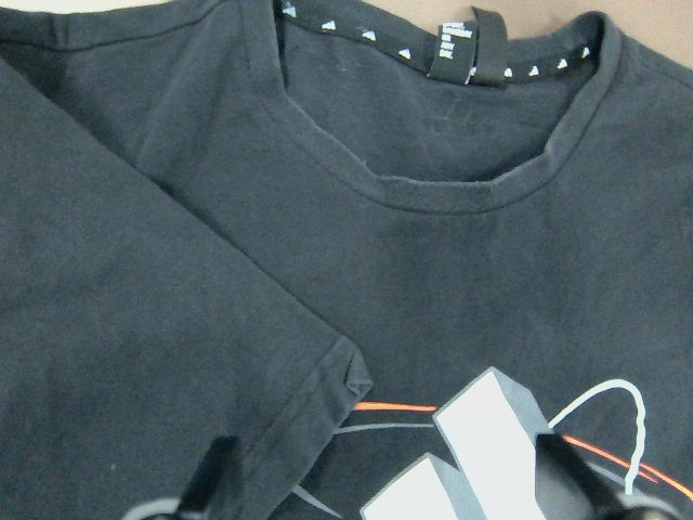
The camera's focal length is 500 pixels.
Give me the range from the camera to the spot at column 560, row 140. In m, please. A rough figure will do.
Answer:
approx. 0.28 meters
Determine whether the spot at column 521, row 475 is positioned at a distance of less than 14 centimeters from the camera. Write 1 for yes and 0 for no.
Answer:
0
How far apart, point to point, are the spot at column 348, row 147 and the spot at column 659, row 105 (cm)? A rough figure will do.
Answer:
approx. 21 centimeters
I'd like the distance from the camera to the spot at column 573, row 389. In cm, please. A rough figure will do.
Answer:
approx. 24 centimeters
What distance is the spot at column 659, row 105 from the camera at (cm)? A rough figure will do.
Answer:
approx. 31 centimeters
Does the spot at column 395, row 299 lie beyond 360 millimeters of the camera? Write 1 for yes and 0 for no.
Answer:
0
